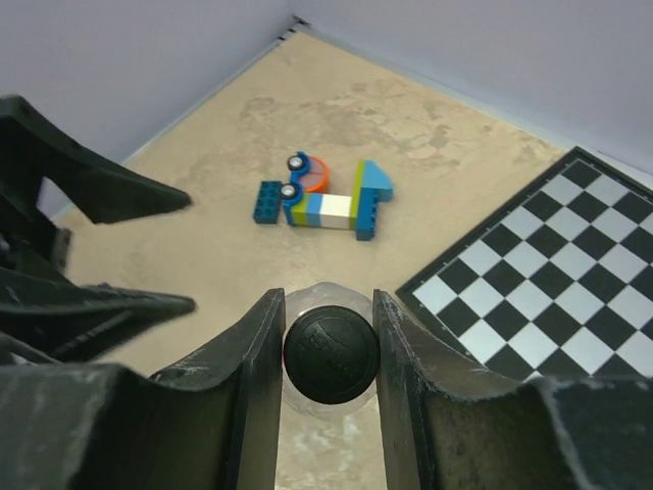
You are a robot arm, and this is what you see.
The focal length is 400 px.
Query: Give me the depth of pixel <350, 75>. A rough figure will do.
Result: Pixel <350, 75> sits about 28 inches away.
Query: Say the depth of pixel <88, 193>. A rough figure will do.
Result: Maybe 11 inches.
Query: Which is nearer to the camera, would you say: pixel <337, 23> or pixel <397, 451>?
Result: Pixel <397, 451>, by the look of it.
